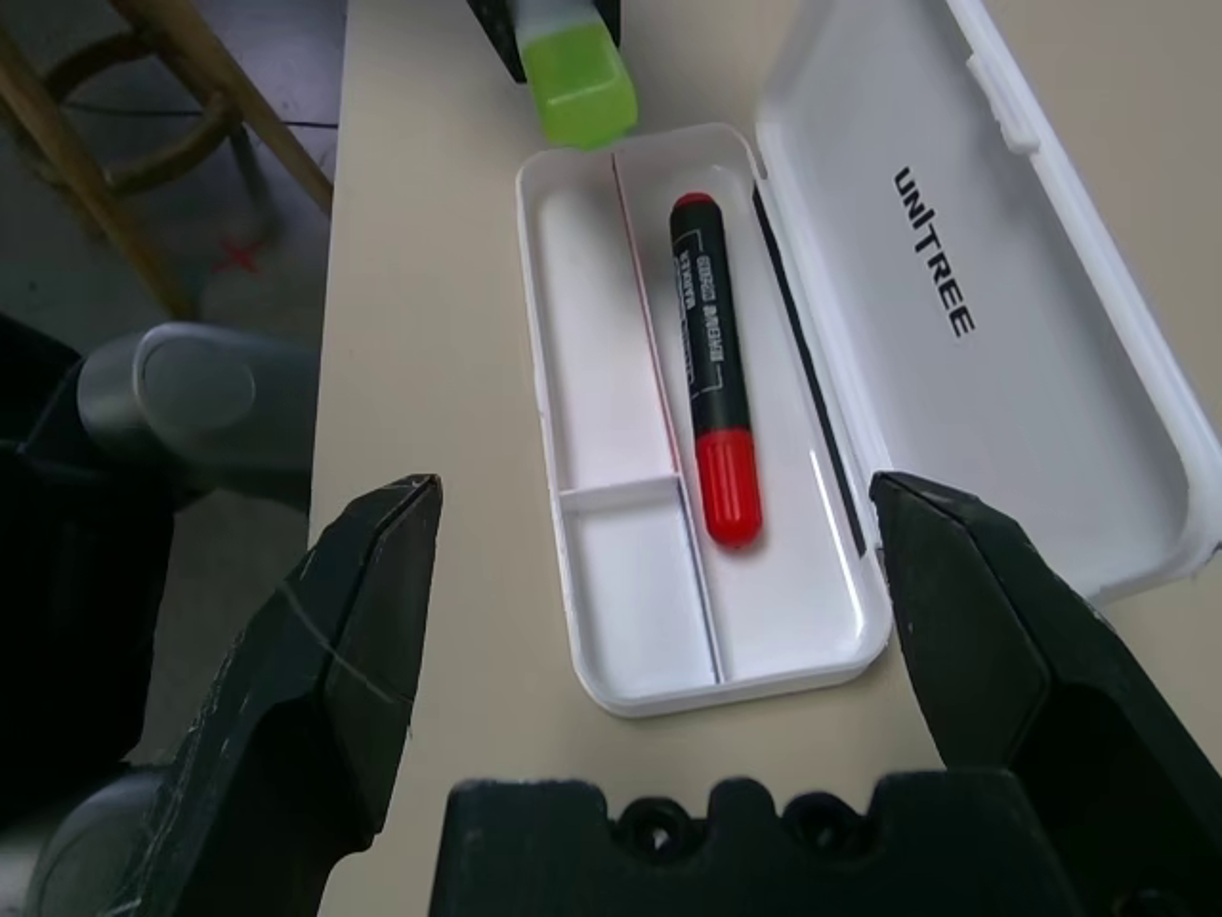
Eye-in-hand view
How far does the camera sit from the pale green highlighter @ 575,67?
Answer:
20.8 cm
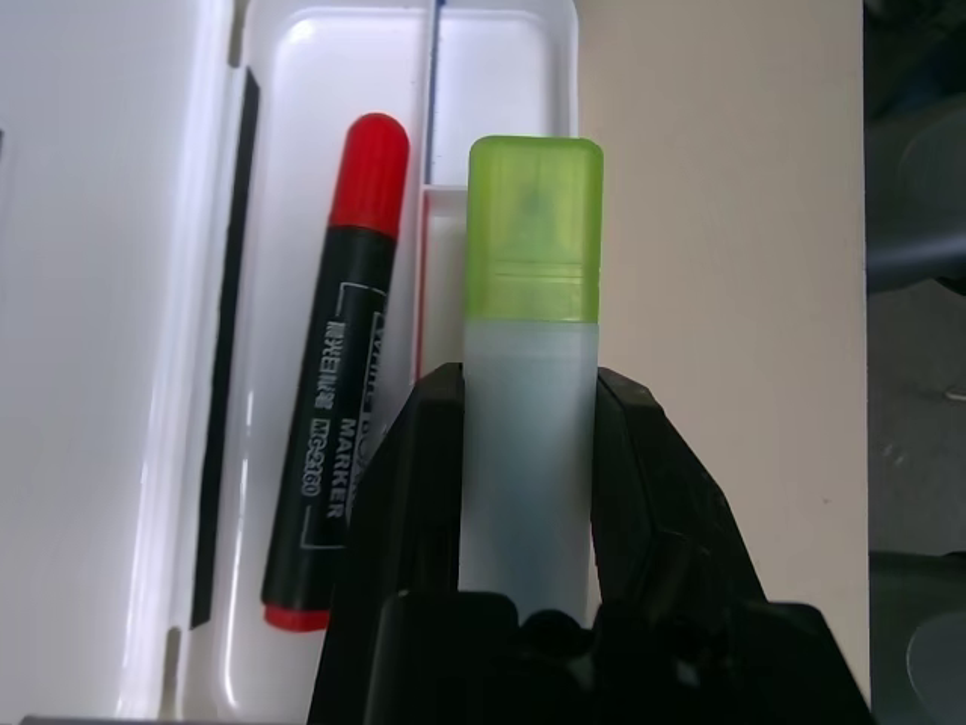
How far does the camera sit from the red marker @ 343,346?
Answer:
13.9 cm
